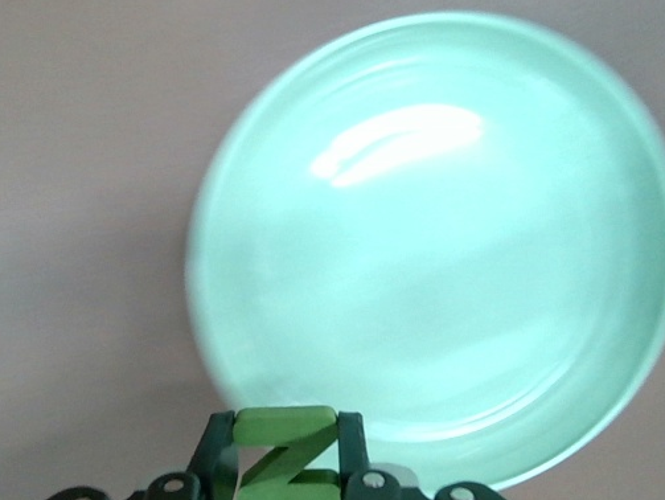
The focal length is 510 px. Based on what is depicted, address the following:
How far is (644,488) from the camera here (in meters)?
0.251

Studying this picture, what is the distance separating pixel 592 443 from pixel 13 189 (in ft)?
0.943

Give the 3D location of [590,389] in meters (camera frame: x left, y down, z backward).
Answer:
(-0.111, 0.060, -0.221)

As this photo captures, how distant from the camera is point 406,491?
0.120 m

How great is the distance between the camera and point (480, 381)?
232 mm

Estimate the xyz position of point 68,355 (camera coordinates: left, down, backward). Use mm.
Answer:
(117, 47, -222)

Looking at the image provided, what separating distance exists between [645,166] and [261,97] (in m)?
0.160

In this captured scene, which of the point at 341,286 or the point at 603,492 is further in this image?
the point at 603,492

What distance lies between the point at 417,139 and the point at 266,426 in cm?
13.0

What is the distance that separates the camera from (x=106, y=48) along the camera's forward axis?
20.6cm

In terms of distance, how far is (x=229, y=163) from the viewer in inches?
7.86

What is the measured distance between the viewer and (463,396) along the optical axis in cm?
23.2

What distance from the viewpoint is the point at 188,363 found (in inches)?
8.90

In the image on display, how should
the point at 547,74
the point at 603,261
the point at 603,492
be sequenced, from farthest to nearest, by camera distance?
the point at 603,492 > the point at 603,261 > the point at 547,74

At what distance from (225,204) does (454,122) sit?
0.329 ft

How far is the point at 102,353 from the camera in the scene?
0.732 feet

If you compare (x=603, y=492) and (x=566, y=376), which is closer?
(x=566, y=376)

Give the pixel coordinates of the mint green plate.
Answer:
(448, 238)
